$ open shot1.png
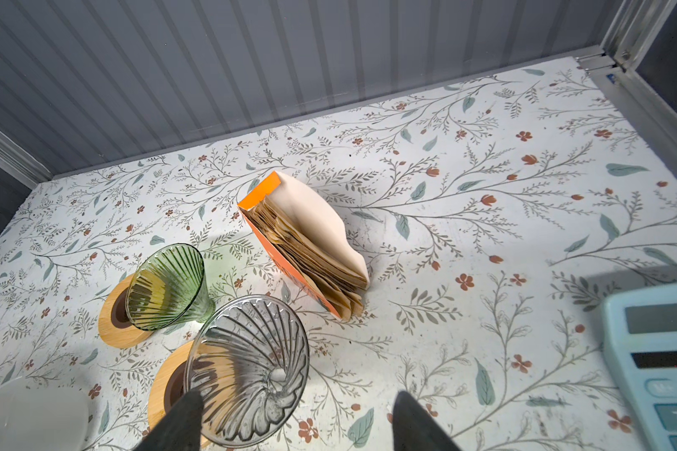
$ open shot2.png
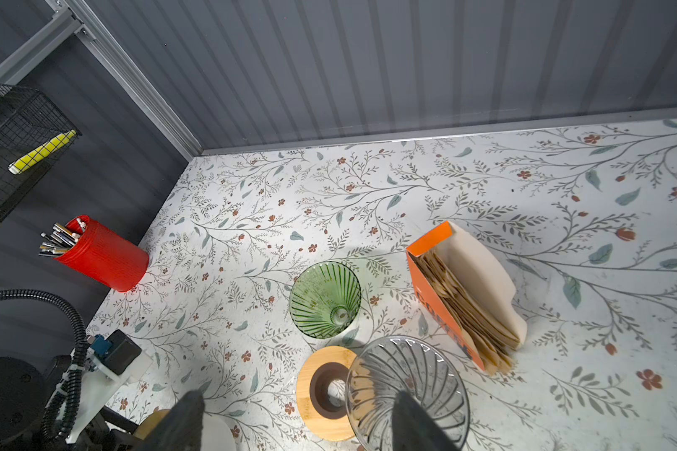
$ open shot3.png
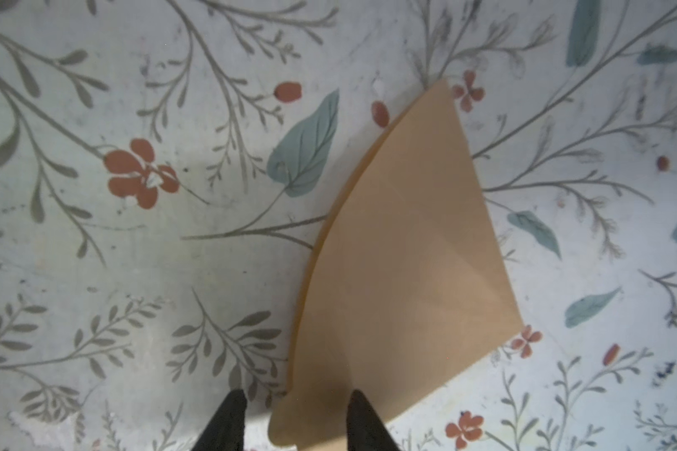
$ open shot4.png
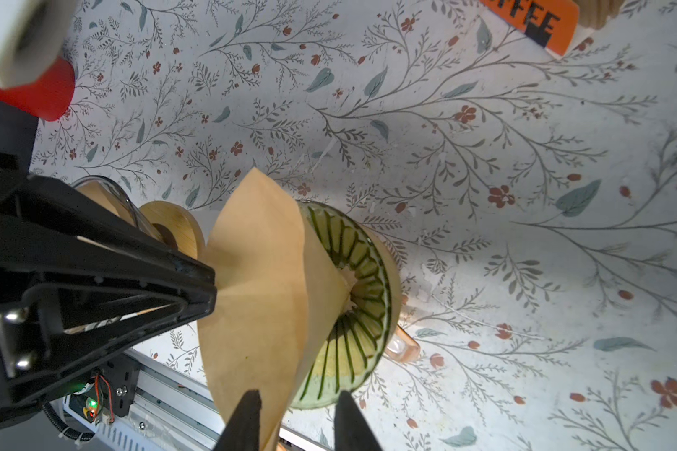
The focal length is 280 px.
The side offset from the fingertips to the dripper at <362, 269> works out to 3.1 cm to the right.
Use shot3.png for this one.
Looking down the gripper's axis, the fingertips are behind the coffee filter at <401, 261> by 2.6 cm.
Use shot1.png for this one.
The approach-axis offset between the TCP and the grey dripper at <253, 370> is 14.1 cm.
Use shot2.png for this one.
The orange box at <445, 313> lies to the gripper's right.
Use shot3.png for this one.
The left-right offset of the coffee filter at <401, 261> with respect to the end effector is 3.8 cm to the right.
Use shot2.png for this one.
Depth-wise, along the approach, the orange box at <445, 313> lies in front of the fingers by 17.3 cm.
